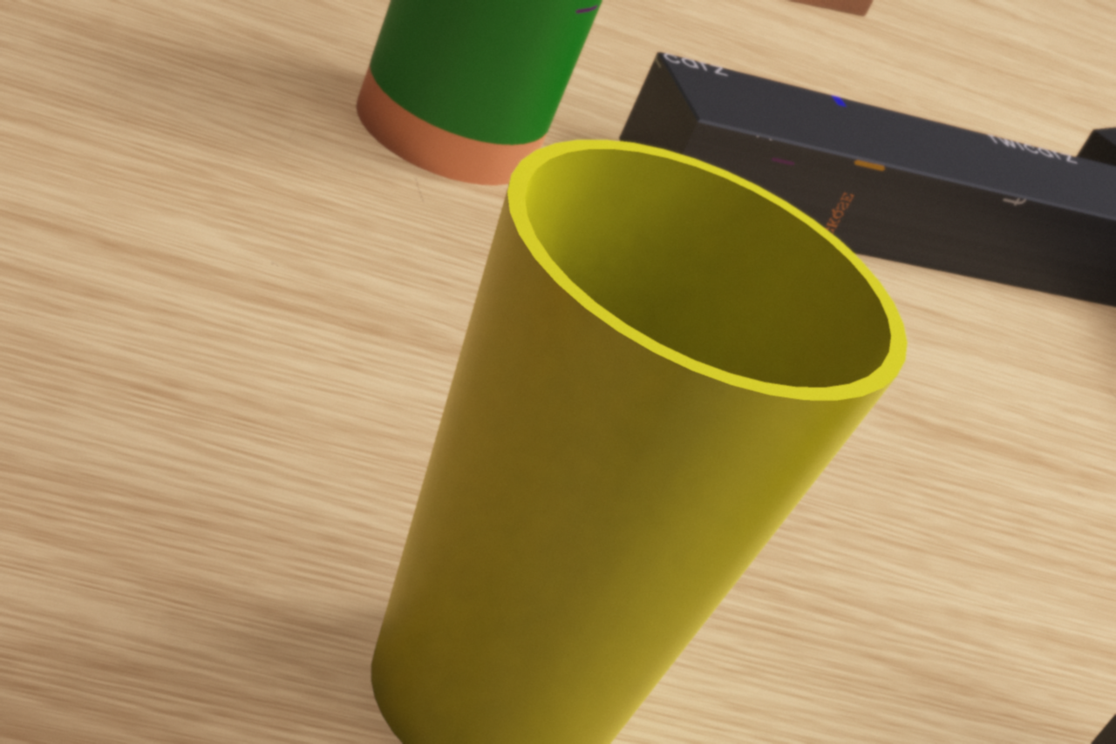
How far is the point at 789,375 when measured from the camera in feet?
0.97

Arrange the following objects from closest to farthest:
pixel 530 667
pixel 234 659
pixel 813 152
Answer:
pixel 530 667
pixel 234 659
pixel 813 152

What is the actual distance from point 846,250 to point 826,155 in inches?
9.67

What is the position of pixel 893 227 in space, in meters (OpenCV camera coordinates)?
(0.116, -0.050, 0.553)

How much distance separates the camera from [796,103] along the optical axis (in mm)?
549

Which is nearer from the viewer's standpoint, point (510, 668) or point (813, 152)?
point (510, 668)

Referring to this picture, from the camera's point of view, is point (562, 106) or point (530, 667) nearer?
point (530, 667)

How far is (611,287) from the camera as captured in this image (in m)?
0.30

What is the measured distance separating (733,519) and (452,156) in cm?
25.3

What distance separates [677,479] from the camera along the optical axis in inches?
9.85

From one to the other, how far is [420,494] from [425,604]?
0.066ft

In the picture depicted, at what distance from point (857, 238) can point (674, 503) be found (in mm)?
318

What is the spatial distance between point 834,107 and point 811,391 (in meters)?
0.33

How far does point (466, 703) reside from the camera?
0.957 ft

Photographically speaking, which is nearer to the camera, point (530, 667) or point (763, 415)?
point (763, 415)

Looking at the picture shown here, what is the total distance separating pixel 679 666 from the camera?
1.162 ft

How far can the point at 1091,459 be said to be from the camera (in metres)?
0.50

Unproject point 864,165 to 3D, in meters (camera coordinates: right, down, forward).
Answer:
(0.102, -0.069, 0.533)

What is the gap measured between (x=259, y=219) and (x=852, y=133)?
0.709 feet

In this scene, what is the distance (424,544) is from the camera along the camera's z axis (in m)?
0.29

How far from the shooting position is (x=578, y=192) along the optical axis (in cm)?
28.8

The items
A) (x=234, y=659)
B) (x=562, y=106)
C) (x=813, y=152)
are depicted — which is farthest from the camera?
(x=562, y=106)

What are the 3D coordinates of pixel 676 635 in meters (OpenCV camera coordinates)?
(0.021, 0.047, 0.283)
